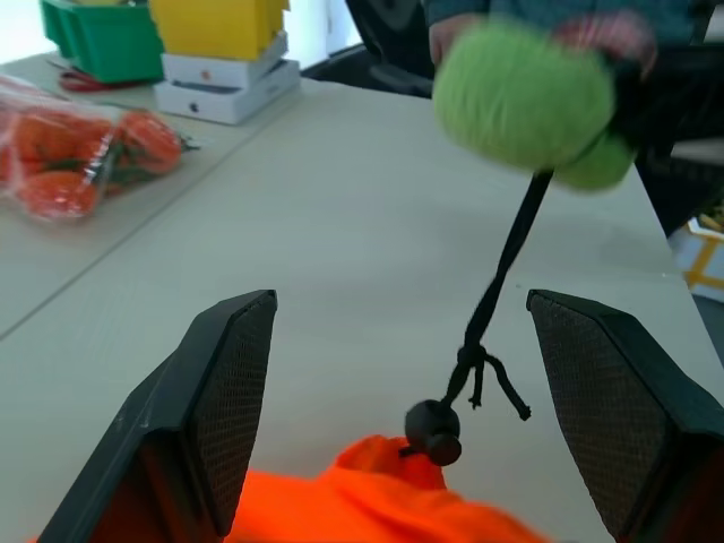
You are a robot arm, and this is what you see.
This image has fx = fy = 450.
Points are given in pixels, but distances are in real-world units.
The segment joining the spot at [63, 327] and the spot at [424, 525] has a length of 22.2 centimeters.
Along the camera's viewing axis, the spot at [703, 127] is 12.4 centimeters out.
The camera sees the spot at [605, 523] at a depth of 7.2 centimeters.
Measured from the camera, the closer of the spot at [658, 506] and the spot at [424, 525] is the spot at [658, 506].
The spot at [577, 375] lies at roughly 8.2 centimeters from the camera.
